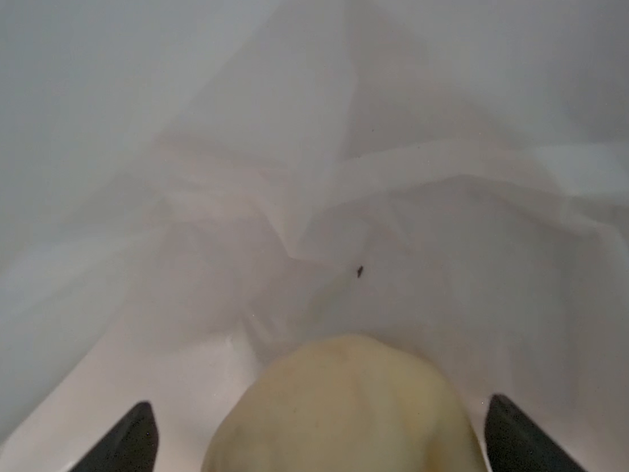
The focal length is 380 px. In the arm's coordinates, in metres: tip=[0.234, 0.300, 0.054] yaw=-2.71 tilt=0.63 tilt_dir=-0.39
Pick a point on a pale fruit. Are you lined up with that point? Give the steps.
Pale fruit: pixel (344, 437)
Where the gripper would land if lowered straight down: (310, 416)
Gap right in the image ≈ 0.012 m
Gap up in the image ≈ 0.002 m
Image right, in the arm's axes = (cos(yaw), sin(yaw)) = (cos(-2.71), sin(-2.71)) = (-0.908, -0.418)
Image up, in the arm's axes = (-sin(yaw), cos(yaw)) = (0.418, -0.908)
Move = gap right × image right + gap up × image up = 0.012 × (-0.908, -0.418) + 0.002 × (0.418, -0.908) = (-0.010, -0.007) m
Target = tip + move = (0.234, 0.300) + (-0.010, -0.007) = (0.224, 0.293) m
Distance to move = √((-0.010)² + (-0.007)²) = 0.012 m
Lined up (within 0.02 m)? 0.012 < 0.02, so yes
